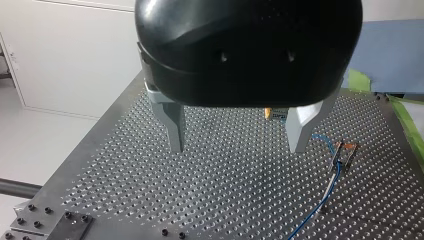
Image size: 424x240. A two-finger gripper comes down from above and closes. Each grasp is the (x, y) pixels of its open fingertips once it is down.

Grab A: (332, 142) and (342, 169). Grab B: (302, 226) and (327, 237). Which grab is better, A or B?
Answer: A

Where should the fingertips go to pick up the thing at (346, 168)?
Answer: [[322, 148], [364, 167]]

